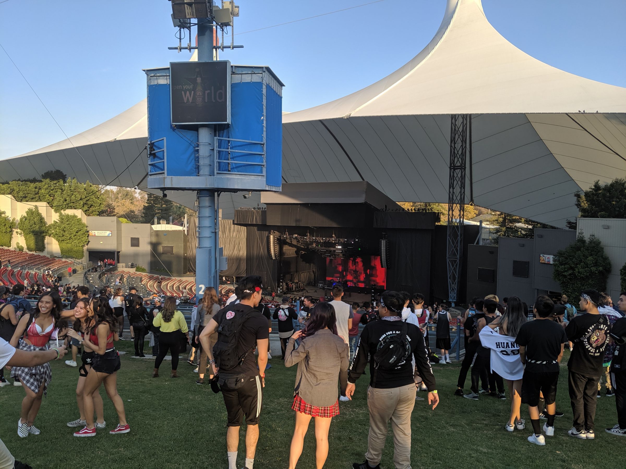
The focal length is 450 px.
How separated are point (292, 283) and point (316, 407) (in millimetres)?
23613

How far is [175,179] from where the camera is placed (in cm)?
930

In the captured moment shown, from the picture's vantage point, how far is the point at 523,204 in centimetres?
2270

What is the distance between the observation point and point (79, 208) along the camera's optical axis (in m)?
32.8

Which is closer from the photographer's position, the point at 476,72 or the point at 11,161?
the point at 476,72

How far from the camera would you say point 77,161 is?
27156 mm

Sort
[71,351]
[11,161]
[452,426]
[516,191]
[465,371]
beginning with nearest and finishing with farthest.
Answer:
1. [452,426]
2. [465,371]
3. [71,351]
4. [516,191]
5. [11,161]

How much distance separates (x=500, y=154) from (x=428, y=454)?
62.5 ft

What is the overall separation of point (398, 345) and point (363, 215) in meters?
20.1

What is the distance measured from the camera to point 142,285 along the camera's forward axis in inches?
880

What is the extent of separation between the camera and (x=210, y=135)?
9.44 m

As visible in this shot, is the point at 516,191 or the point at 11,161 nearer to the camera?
the point at 516,191

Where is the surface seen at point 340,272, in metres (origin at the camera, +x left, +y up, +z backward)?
(-1.64, -2.27, -27.16)

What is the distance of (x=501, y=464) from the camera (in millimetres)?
3182

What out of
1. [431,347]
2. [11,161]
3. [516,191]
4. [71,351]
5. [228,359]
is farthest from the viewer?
[11,161]

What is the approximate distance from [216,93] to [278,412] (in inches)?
269

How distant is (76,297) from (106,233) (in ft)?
89.1

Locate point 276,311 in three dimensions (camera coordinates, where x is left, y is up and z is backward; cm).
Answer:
(57, -121, -714)

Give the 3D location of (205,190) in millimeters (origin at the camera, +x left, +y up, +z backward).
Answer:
(2280, 945, -9664)

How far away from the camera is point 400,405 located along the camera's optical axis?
9.45 ft

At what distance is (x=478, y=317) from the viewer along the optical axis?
5055 mm

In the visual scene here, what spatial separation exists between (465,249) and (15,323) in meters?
21.3

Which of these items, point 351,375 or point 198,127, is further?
point 198,127
